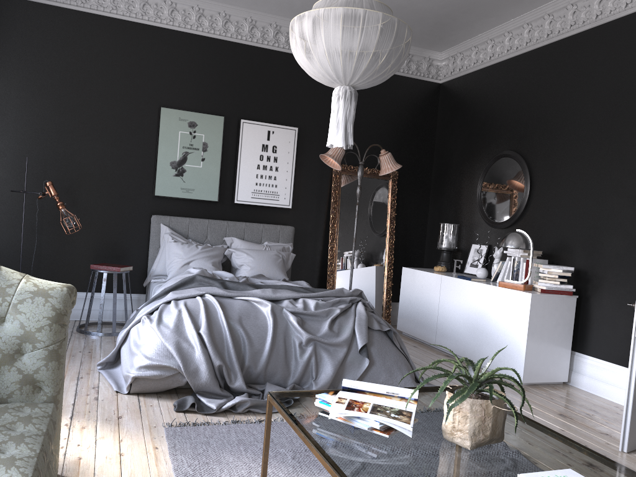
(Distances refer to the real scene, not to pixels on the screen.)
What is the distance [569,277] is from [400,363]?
2125 mm

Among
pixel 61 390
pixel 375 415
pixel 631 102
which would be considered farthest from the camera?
pixel 631 102

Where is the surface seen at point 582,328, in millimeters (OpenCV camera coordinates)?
(2564, 768, 5331)

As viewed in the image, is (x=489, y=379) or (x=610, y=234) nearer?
(x=489, y=379)

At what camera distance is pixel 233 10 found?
673 cm

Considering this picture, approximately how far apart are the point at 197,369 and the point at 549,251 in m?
3.87

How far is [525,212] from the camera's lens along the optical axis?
20.2ft

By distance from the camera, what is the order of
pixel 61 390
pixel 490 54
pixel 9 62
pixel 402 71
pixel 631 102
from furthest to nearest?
pixel 402 71 > pixel 490 54 > pixel 9 62 > pixel 631 102 > pixel 61 390

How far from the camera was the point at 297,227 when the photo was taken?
7.32m

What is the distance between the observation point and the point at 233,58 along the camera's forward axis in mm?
6863

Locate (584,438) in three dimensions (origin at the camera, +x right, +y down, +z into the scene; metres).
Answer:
(1.90, 1.34, 3.92)

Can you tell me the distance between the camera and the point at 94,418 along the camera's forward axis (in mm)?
3515

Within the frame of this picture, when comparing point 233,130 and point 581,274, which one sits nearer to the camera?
point 581,274

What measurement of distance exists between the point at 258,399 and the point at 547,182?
386 centimetres

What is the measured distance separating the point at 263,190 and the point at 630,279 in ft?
13.9

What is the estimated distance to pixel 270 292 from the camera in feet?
16.0

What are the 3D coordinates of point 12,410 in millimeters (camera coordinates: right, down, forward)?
(-1312, 691, 2367)

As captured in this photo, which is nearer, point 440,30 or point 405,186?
point 440,30

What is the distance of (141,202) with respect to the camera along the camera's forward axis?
6.60m

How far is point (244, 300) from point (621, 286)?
3372 millimetres

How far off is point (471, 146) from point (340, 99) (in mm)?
4160

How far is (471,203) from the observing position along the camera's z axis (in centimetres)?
709

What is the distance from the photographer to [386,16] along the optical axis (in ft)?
10.4
